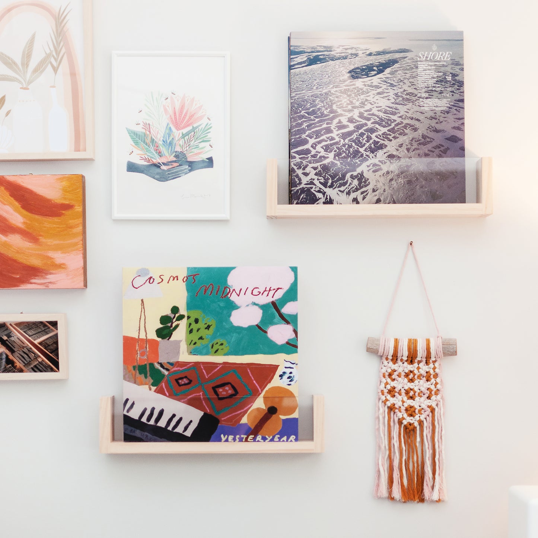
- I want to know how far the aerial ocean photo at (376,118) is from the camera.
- 1.257 metres
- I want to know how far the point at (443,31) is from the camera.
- 1.262 metres
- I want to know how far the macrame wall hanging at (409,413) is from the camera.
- 1.263 metres
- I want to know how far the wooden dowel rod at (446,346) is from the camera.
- 1.262 metres
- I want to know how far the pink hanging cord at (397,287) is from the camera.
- 1.283 metres
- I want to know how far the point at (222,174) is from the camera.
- 1.271 metres
